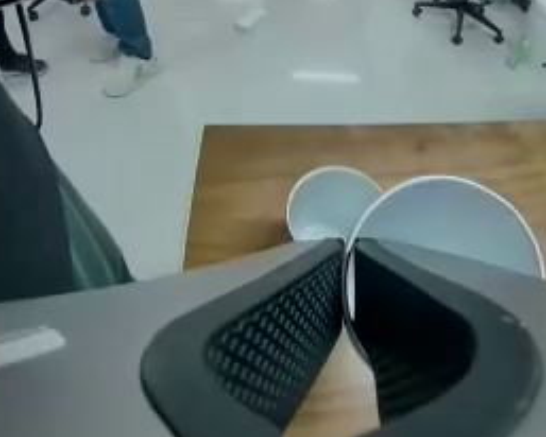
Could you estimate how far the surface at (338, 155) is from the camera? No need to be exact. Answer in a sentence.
From where the picture was taken, the surface at (338, 155) is about 0.4 meters away.
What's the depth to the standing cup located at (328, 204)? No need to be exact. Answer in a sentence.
The distance from the camera to the standing cup located at (328, 204) is 0.3 meters.
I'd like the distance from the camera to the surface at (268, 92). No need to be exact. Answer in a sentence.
The distance from the camera to the surface at (268, 92) comes out to 1.4 meters.
